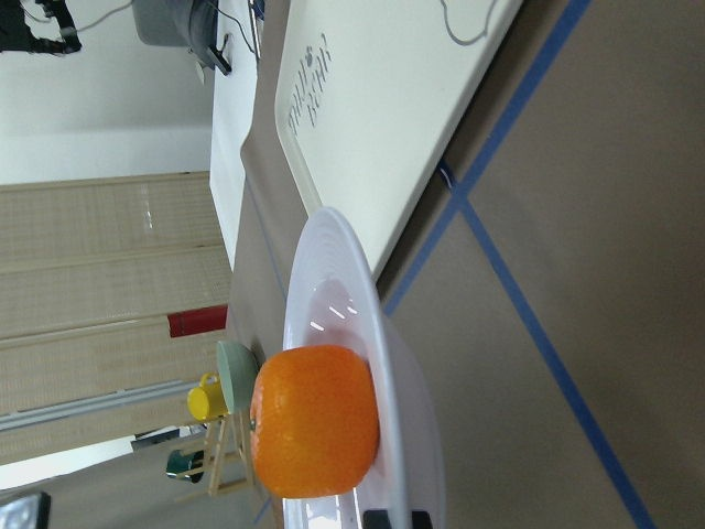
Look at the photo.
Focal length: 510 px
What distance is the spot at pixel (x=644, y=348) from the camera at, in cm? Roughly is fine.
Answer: About 20cm
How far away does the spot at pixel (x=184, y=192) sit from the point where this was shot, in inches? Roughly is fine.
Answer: About 96in
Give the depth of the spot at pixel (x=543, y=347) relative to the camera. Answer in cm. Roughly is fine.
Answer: About 26cm
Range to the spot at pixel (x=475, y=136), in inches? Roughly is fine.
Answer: About 11in
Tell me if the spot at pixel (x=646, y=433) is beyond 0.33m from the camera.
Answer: No
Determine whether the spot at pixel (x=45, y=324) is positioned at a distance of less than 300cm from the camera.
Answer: Yes
